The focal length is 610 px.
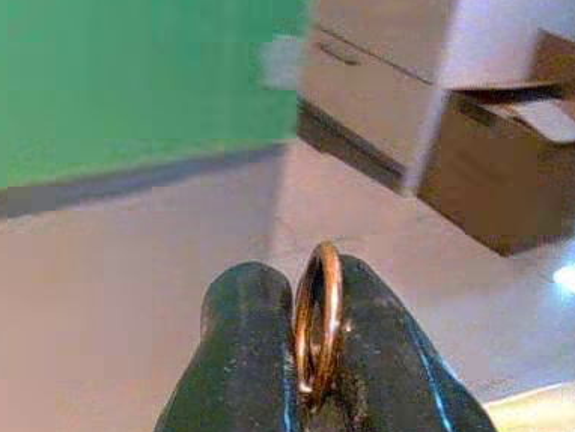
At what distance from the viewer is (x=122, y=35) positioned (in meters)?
0.418

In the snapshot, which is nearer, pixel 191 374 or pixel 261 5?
pixel 191 374

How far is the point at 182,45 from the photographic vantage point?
1.461 ft

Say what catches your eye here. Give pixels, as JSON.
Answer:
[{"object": "cabinet", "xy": [446, 2]}, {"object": "coppery-gold key ring", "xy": [318, 318]}]

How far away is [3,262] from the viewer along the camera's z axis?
0.461 meters

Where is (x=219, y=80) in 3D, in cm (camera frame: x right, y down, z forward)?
(-5.4, -10.4, 47.5)

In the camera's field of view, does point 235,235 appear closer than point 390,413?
No

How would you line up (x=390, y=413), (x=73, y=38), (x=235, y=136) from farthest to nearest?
(x=235, y=136)
(x=73, y=38)
(x=390, y=413)

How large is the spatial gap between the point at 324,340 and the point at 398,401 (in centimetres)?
1.4

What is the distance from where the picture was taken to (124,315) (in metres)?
0.551

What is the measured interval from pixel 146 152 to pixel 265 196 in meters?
0.134

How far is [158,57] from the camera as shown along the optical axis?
44.0 cm

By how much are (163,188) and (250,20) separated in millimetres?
150

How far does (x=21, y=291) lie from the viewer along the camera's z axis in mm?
483

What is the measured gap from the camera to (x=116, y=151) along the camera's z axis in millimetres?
461

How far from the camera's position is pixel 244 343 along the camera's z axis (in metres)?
0.069

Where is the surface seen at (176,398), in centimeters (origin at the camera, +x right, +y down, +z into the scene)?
(-1.2, 2.0, 6.5)

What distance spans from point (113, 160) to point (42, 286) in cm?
12.6
